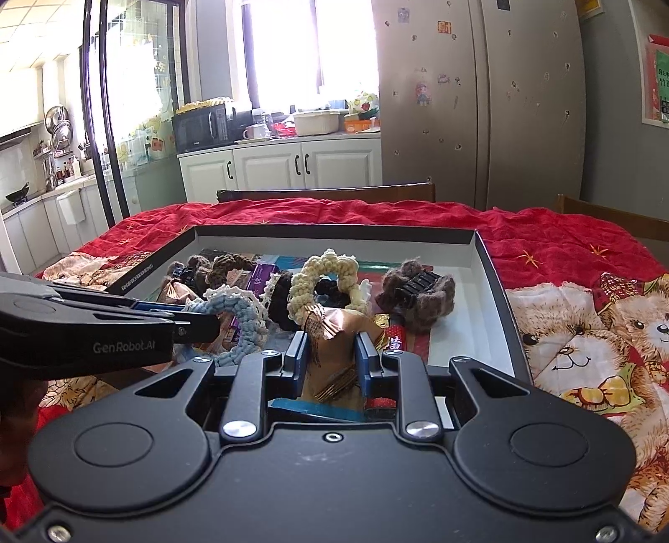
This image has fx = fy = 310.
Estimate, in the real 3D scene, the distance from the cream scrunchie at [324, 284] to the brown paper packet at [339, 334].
0.093m
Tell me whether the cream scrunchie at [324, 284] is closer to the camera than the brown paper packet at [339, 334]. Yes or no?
no
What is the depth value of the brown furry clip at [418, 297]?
0.202m
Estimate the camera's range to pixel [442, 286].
0.206m
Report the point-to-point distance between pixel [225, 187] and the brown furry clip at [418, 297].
1.888m
